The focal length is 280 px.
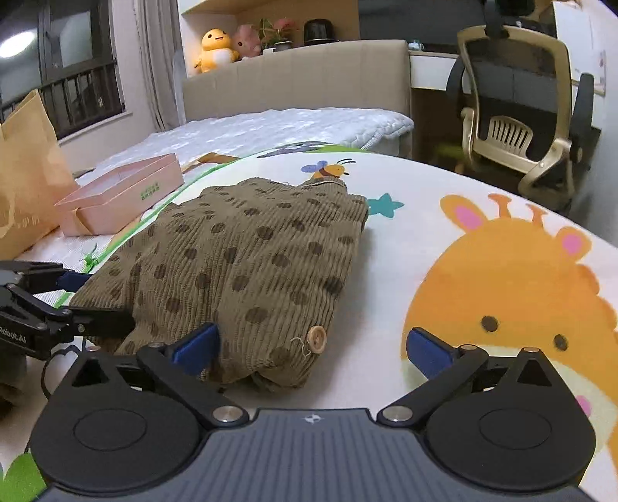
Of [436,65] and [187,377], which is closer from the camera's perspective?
[187,377]

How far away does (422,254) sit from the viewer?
226 millimetres

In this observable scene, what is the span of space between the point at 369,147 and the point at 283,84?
2.637ft

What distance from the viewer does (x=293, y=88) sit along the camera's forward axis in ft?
3.826

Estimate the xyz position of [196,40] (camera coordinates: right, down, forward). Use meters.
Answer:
(-0.769, -1.467, 1.382)

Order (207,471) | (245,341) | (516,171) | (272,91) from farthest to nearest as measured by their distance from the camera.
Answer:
(272,91), (516,171), (245,341), (207,471)

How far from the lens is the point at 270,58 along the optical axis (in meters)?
1.140

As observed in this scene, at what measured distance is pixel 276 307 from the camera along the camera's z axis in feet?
0.425

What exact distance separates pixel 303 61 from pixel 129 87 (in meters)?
1.692

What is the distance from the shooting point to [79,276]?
0.623 feet

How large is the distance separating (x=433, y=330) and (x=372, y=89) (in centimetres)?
113.6

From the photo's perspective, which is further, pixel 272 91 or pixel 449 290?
pixel 272 91

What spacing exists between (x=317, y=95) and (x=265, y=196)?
3.766 ft

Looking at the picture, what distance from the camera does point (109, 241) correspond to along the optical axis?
324 millimetres

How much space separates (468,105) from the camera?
0.870 meters

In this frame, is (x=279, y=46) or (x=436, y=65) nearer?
(x=436, y=65)

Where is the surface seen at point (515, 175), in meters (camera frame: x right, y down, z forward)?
(0.664, -0.282, 0.744)

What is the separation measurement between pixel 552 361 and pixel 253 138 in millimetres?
792

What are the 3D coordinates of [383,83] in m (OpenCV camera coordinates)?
(0.283, -0.716, 0.975)

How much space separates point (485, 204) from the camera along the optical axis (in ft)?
0.869

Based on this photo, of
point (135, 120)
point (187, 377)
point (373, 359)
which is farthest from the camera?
point (135, 120)

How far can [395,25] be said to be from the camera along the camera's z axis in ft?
3.406

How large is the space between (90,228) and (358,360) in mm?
426
